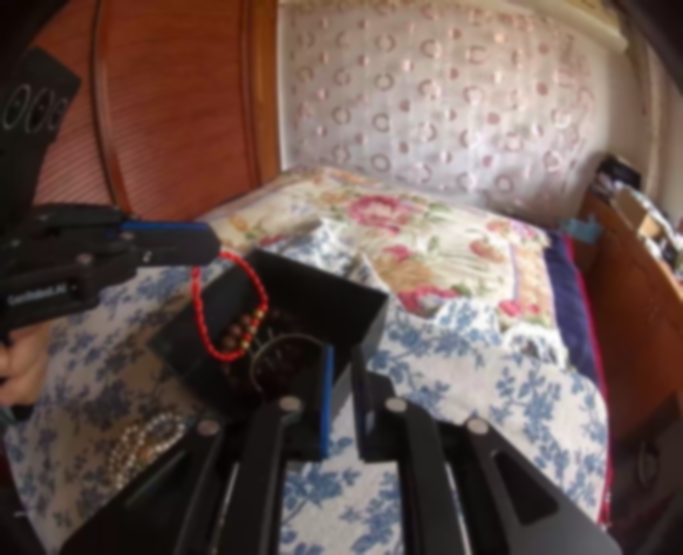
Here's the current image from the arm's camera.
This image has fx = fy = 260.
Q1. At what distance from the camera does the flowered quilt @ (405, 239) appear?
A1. About 87.8 cm.

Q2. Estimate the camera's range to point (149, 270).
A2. Its depth is about 29.6 cm.

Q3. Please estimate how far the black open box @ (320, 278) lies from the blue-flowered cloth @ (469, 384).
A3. Somewhere around 14.9 cm.

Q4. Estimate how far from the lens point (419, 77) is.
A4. 129.4 cm from the camera.

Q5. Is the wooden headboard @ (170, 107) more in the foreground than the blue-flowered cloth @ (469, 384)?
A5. no

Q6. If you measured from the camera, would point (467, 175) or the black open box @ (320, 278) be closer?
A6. The closer one is the black open box @ (320, 278).

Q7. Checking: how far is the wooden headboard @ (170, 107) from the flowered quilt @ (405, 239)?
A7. That's roughly 101.2 cm.

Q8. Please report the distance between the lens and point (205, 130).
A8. Its depth is about 84.4 cm.

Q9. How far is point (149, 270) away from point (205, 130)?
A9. About 88.5 cm, straight-line.

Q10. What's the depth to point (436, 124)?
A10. About 147.7 cm from the camera.

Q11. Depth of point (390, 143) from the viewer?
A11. It's roughly 170.9 cm from the lens.

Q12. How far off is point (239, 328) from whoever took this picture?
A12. Its depth is about 21.5 cm.

